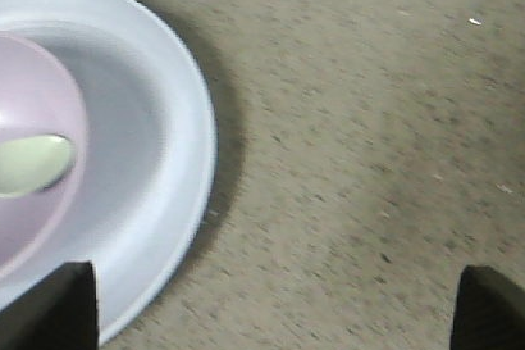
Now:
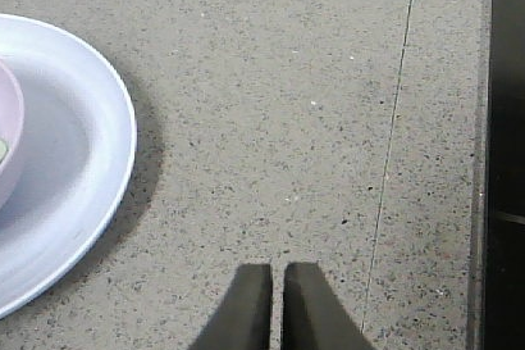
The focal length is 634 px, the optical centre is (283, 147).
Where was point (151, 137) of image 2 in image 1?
[230, 128]
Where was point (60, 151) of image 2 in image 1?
[132, 147]
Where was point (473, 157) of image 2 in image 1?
out of view
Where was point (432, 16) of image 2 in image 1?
out of view
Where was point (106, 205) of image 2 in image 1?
[181, 232]
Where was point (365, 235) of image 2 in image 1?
hidden
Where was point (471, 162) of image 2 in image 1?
out of view
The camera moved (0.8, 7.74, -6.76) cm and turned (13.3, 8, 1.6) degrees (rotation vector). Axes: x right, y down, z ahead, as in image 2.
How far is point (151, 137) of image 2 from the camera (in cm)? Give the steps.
Match in image 1: (230, 128)
Lens distortion: small
Without the rotation = (230, 128) rotated by (-13.3, -8, -1.6) degrees = (138, 281)
Shift in y = 281 - 137 = 144 px
Pixels from centre = 281 - 147 = 134 px
Depth = (focal length × move down - pixels from centre × move ahead) / shift = (634 × 7.74 - 134 × (-6.76)) / 144 = (4907.16 - (-905.84)) / 144 = 5813 / 144 = 40.4 cm
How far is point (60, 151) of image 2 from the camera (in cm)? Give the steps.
Match in image 1: (132, 147)
Lens distortion: small
Without the rotation = (132, 147) rotated by (-13.3, -8, -1.6) degrees = (30, 306)
Shift in y = 306 - 151 = 155 px
Pixels from centre = 306 - 147 = 159 px
Depth = (focal length × move down - pixels from centre × move ahead) / shift = (634 × 7.74 - 159 × (-6.76)) / 155 = (4907.16 - (-1074.84)) / 155 = 5982 / 155 = 38.6 cm
